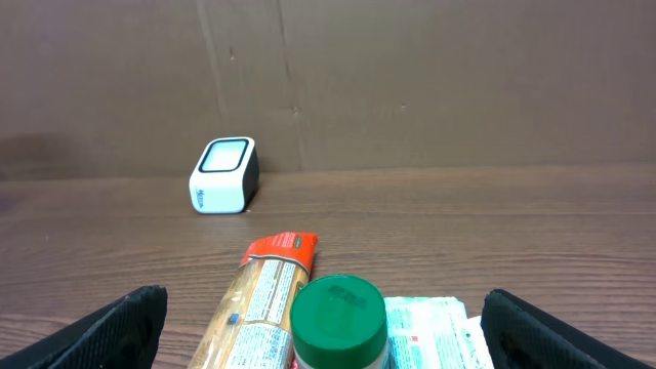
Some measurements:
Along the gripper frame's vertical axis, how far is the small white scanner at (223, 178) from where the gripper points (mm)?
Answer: 134 mm down.
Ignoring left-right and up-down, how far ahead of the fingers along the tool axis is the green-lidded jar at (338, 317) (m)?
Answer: ~0.09 m.
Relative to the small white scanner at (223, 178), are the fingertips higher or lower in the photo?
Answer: Lower.
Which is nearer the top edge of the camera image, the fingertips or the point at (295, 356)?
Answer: The fingertips.
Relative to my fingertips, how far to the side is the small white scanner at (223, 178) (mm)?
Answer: 158 mm left.
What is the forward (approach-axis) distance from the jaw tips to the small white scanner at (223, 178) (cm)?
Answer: ~39 cm.
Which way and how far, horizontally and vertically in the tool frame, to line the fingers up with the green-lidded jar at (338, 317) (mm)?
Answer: 8 mm right / 98 mm down.
